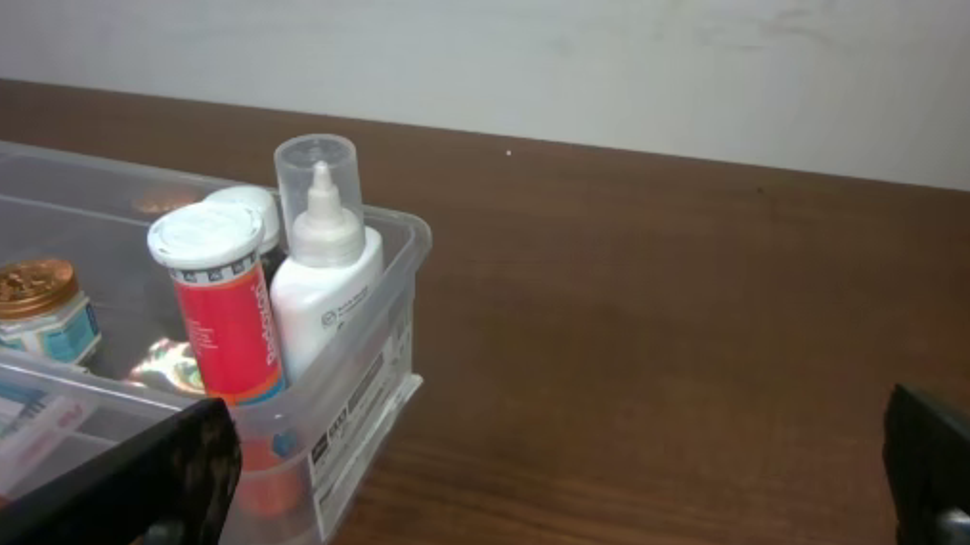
Looking down the gripper's axis, the fingertips are behind the white bottle seen at x=331, y=270 by 6 inches.
The Euclidean distance from the gripper fingertips to the gold tiger lid seen at x=29, y=285 is 13 inches.
The side-to-side move that centers the gripper on the box seen at x=29, y=203 is 11 inches to the left.
In the pointing direction, the distance still to close between the jaws and the box seen at x=29, y=203 is 9 inches.
The side of the gripper that the white bottle seen at x=331, y=270 is on is the left.
